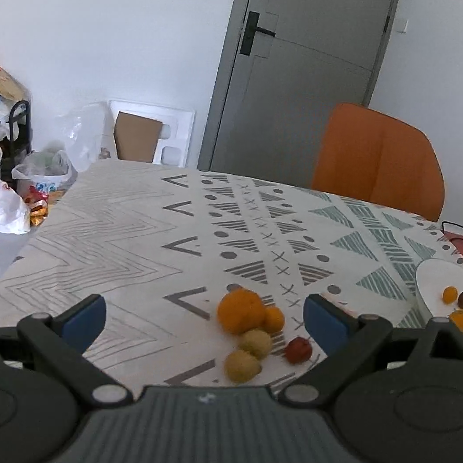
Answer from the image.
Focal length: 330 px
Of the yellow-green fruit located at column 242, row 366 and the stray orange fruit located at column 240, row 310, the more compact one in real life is the yellow-green fruit.
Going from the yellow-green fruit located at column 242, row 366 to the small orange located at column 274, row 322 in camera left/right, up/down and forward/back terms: 3.4 cm right, 2.0 cm up and 5.0 cm forward.
